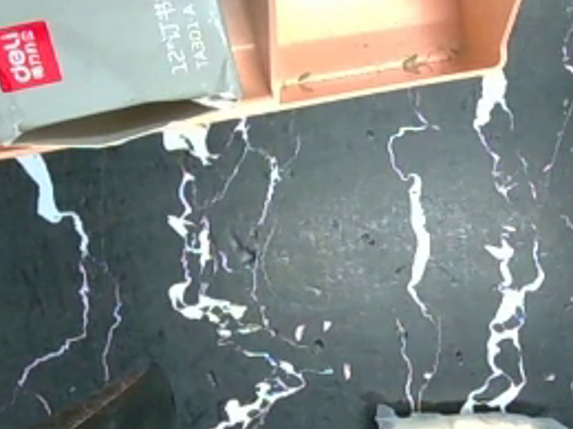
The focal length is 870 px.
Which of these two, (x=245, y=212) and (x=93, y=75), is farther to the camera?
(x=245, y=212)

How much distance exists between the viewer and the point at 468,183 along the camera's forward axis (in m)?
0.360

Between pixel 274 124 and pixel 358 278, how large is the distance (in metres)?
0.073

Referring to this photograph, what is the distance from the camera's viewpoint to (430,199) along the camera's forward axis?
1.181 ft

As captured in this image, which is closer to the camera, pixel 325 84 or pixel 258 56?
pixel 258 56

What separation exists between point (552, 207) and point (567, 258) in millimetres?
26

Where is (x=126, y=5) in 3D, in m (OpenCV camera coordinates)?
(-0.032, -0.043, 0.190)

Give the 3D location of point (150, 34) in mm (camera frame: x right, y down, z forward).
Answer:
(-27, -37, 190)

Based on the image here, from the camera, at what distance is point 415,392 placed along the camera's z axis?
0.382 meters

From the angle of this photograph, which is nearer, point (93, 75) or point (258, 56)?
point (93, 75)

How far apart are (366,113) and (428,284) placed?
7.9 cm

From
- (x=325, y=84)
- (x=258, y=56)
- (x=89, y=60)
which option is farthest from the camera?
(x=325, y=84)

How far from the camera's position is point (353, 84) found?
0.317 meters

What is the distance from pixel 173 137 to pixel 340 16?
78mm

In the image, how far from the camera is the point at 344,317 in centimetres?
36.8

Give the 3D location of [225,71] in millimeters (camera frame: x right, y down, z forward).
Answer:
(-12, -30, 191)

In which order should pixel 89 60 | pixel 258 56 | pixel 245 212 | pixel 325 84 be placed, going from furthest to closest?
pixel 245 212 > pixel 325 84 > pixel 258 56 > pixel 89 60

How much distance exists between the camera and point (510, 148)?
359 millimetres

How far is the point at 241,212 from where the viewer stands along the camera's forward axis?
351mm

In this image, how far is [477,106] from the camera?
35.2 cm

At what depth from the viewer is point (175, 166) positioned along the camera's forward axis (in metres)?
0.343

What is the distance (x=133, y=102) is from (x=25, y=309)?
18.3 centimetres
